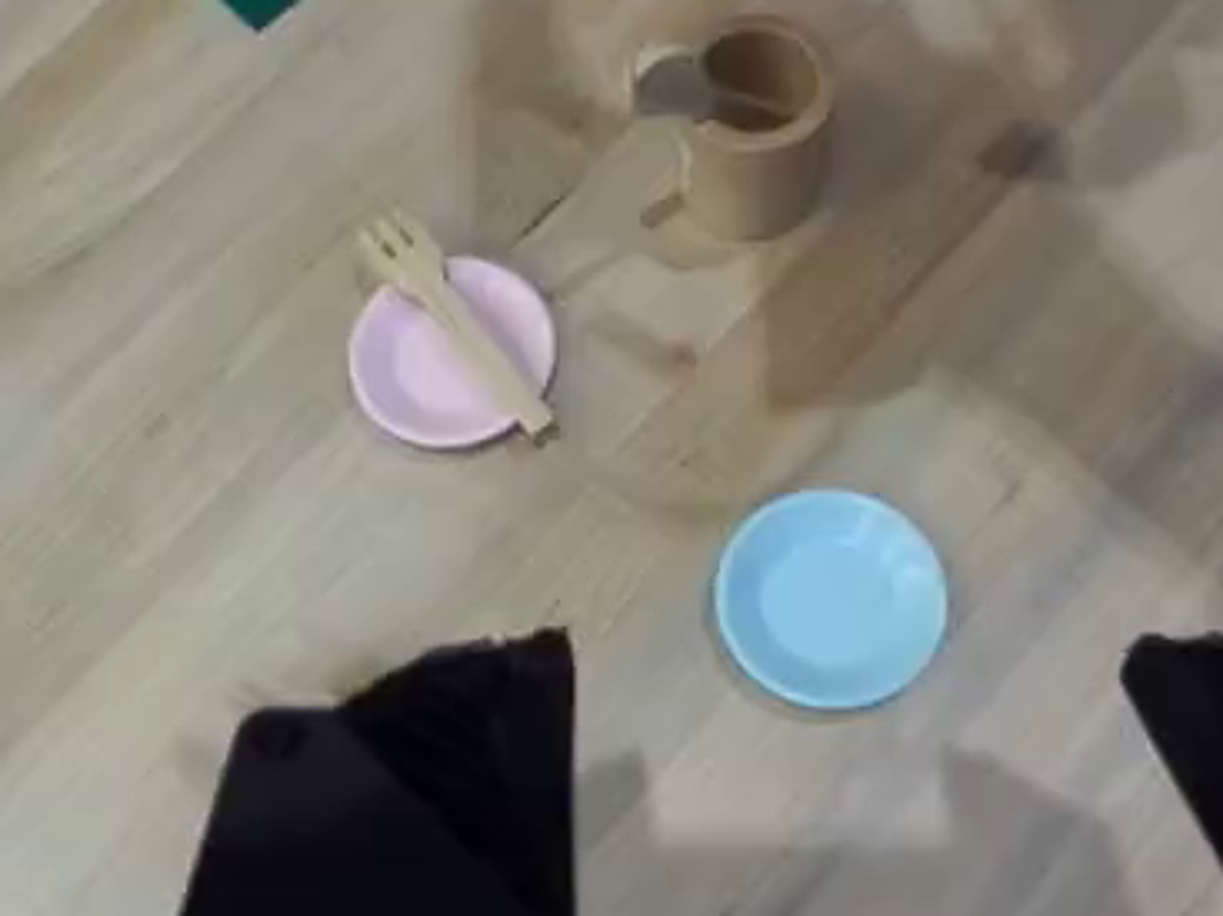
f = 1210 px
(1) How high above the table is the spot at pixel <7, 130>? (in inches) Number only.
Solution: 0.0
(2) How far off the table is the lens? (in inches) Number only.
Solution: 16.6
